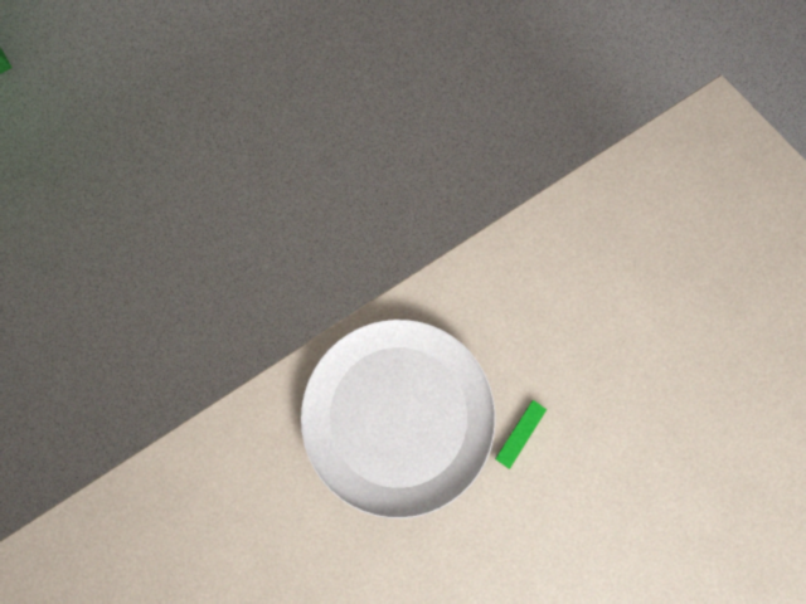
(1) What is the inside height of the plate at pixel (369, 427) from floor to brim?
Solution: About 0.5 inches.
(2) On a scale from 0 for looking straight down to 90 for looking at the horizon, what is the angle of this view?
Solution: About 15 degrees.
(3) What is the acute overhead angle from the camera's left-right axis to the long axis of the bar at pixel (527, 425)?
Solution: About 55 degrees.
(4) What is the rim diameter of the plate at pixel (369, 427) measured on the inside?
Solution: About 6.8 inches.
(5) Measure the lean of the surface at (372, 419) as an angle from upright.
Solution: About 90 degrees.
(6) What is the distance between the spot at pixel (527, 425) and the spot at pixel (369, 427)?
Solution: About 5.7 inches.
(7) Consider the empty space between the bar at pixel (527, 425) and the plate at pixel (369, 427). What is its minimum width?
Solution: About 0.5 inches.
